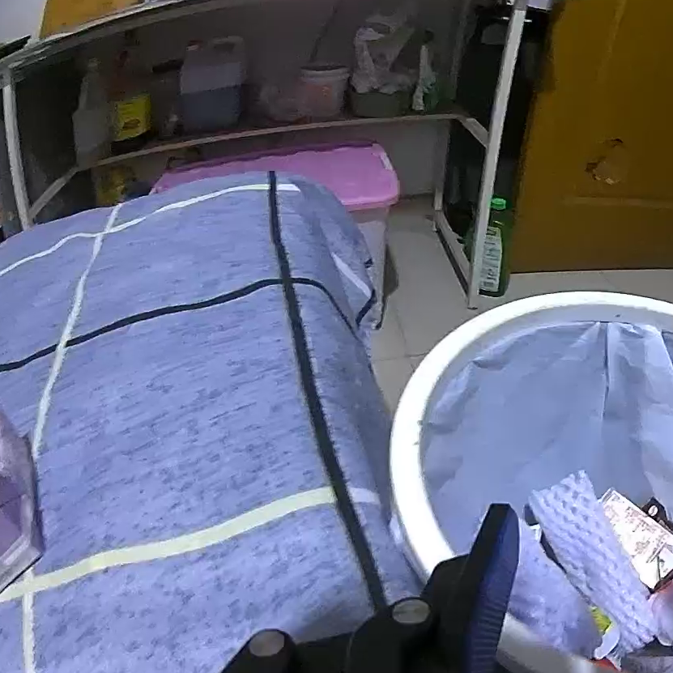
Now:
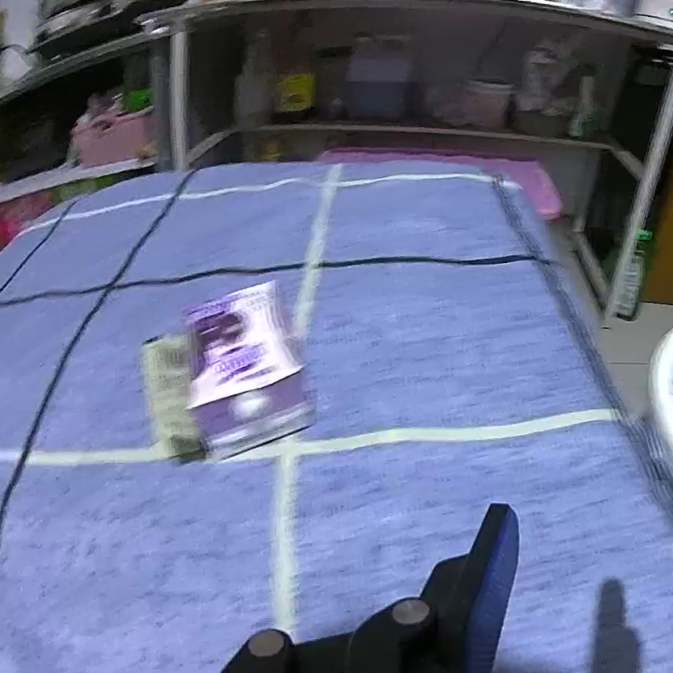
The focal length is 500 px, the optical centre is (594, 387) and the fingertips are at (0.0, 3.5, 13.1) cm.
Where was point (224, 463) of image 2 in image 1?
out of view
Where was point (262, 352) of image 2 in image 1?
out of view
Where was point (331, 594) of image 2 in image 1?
out of view
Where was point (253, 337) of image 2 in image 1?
out of view
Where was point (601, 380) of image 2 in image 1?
[323, 442]
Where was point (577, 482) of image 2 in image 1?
[275, 602]
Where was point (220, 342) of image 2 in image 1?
out of view
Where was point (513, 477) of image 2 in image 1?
[210, 602]
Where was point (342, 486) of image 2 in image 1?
[64, 629]
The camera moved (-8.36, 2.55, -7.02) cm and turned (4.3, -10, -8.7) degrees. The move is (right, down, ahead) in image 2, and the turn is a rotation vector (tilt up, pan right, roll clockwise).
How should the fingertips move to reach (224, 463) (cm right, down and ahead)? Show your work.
In image 1: out of view, so can't triangulate
Estimated depth ~ 16.7 cm
Right of the camera ~ -15.6 cm
Down from the camera ~ 3.2 cm
Offset = (right, down, depth) - fingertips = (-15.6, 3.2, 16.7) - (0.0, 3.5, 13.1) = (-15.6, -0.3, 3.6) cm
Is that point where the fingertips would close? no
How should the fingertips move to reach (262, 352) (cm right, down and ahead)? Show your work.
In image 1: out of view, so can't triangulate
Estimated depth ~ 17.6 cm
Right of the camera ~ -13.9 cm
Down from the camera ~ -1.5 cm
Offset = (right, down, depth) - fingertips = (-13.9, -1.5, 17.6) - (0.0, 3.5, 13.1) = (-13.9, -5.0, 4.5) cm
Is that point where the fingertips would close? no
